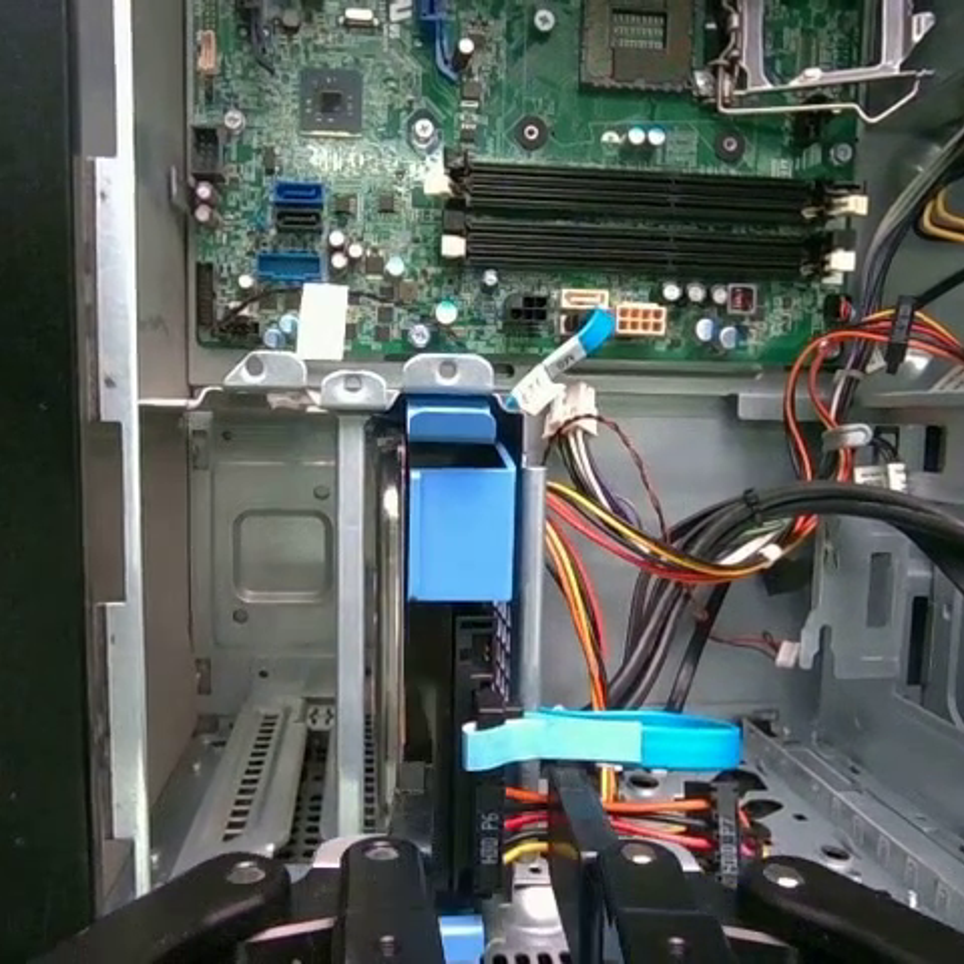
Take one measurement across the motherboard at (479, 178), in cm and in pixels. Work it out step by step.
Physical size ≈ 23.8 cm
Endpoints: (189, 174), (847, 184)
Size in pixels = √((847 − 189)² + (184 − 174)²) = 658 px
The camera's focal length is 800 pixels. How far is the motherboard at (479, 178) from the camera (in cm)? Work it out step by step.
Distance = focal length × physical size / size in pixels = 800 × 23.8 / 658 = 28.9 cm
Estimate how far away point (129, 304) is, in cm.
13.7
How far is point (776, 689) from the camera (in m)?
0.332
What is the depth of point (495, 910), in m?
0.178
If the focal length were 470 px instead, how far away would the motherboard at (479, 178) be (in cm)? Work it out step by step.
Distance = focal length × physical size / size in pixels = 470 × 23.8 / 658 = 17.0 cm
